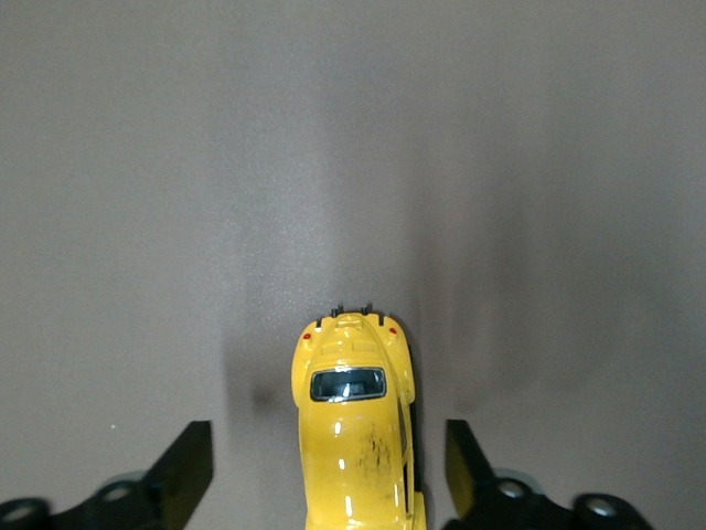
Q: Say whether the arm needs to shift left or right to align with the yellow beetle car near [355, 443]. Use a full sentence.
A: The yellow beetle car near [355, 443] lies to the gripper's right.
